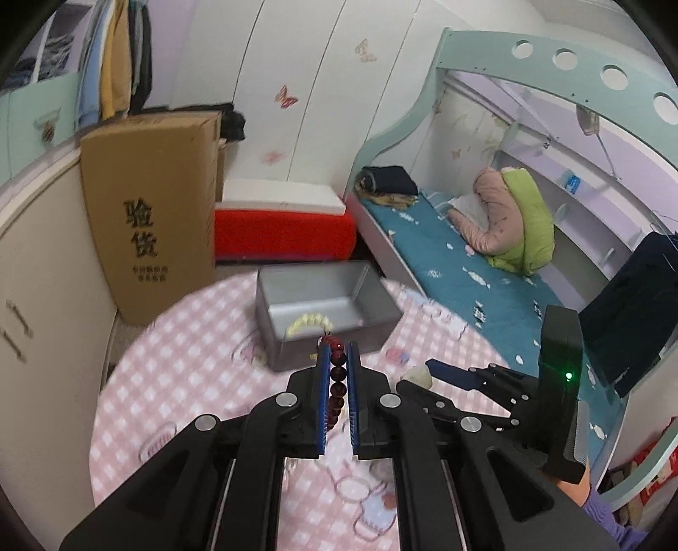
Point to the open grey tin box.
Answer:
[373,297]

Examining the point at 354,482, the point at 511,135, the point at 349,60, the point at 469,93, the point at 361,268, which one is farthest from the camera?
the point at 511,135

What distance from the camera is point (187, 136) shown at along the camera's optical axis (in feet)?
1.737

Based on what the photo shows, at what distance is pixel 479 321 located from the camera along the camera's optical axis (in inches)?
35.59

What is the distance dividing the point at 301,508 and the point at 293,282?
0.247 m

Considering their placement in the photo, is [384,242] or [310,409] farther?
[384,242]

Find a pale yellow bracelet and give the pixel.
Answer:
(309, 322)

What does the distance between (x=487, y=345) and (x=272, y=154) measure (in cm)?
141.8

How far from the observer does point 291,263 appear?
148.3 centimetres

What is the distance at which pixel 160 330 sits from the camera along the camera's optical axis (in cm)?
25.2

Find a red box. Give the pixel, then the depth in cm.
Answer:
(284, 229), 128.4 cm

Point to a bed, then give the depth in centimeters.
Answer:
(466, 271), 117.3 centimeters

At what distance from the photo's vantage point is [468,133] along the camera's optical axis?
1.516 metres

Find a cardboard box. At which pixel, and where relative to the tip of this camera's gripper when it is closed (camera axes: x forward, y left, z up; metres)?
(148,212), offset (0.509, 0.602, 0.260)

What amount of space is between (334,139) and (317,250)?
67.1cm

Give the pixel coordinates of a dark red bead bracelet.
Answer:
(338, 373)

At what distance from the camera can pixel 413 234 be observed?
128.3 centimetres

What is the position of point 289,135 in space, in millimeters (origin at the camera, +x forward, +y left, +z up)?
(1282, 288, 835)

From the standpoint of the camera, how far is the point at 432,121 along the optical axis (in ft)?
4.634

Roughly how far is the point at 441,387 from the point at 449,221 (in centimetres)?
150.9

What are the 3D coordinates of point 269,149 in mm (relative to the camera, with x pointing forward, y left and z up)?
(1306, 400, 760)

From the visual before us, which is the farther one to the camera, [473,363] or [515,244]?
[515,244]

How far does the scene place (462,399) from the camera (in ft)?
0.963
